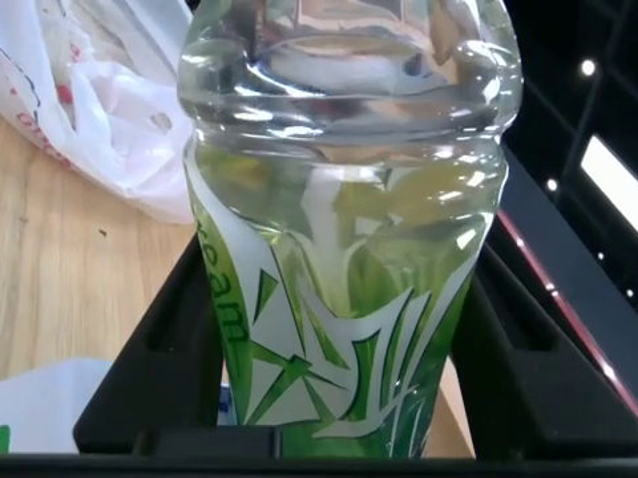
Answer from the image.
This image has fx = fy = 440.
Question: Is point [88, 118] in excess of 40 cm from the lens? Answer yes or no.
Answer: No

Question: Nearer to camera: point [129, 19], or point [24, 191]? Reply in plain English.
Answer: Point [24, 191], by the look of it.

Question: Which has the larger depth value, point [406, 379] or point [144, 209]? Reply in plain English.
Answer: Point [144, 209] is farther.

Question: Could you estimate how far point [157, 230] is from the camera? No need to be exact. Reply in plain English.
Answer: Its depth is about 36 cm.

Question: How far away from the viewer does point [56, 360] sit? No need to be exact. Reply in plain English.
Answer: I'd say 20 cm.

